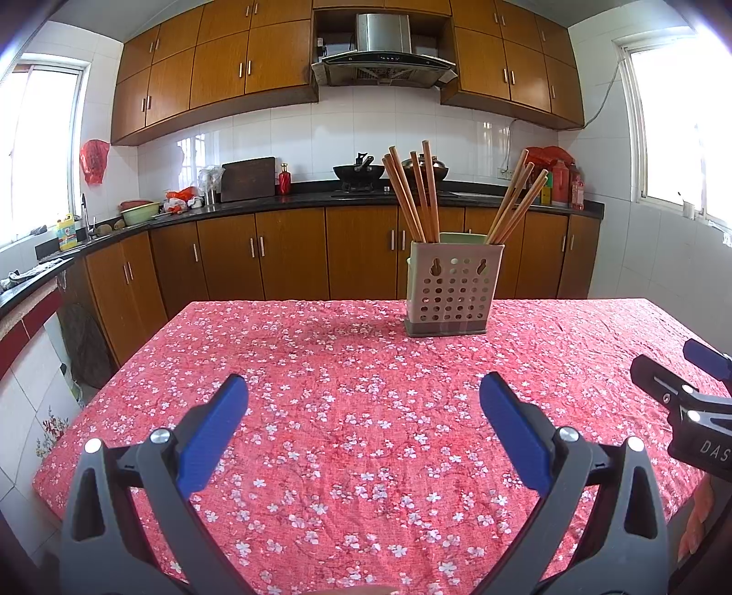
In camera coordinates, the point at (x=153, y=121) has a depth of 1.2 meters.
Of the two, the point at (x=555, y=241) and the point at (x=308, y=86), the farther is the point at (x=555, y=241).
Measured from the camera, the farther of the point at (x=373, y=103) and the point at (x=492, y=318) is the point at (x=373, y=103).
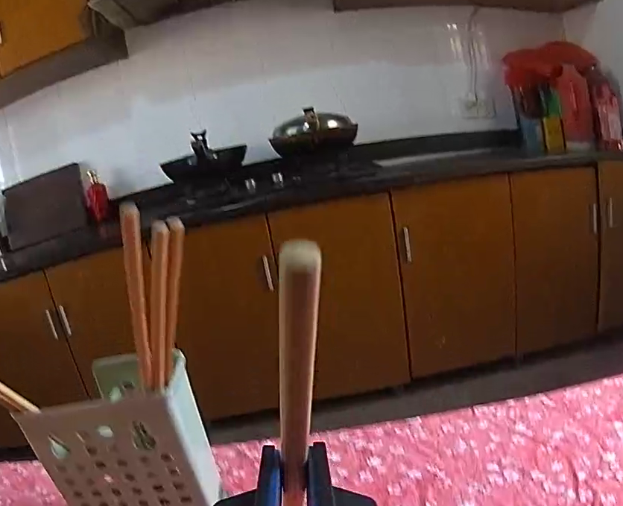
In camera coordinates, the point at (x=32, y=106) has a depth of 1.7 meters.
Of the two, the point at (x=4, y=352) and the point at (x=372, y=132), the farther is the point at (x=372, y=132).
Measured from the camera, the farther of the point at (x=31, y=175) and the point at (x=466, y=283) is the point at (x=31, y=175).
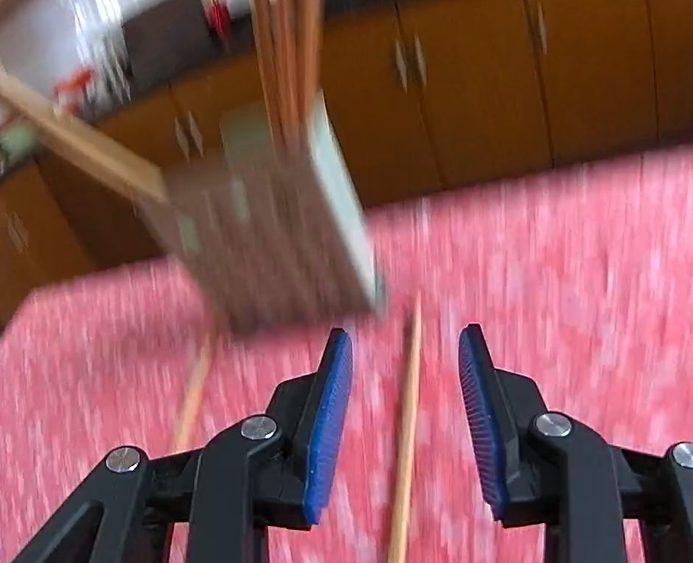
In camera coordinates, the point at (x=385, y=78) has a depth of 1.2 meters.
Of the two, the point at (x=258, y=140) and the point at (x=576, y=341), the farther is the point at (x=258, y=140).
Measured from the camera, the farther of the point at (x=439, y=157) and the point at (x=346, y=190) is the point at (x=439, y=157).
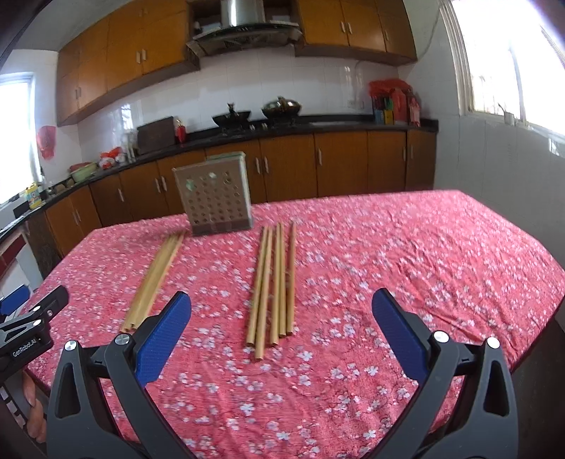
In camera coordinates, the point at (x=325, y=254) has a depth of 0.3 meters.
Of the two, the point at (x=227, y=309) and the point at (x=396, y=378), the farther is the point at (x=227, y=309).
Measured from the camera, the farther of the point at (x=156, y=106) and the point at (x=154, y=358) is the point at (x=156, y=106).
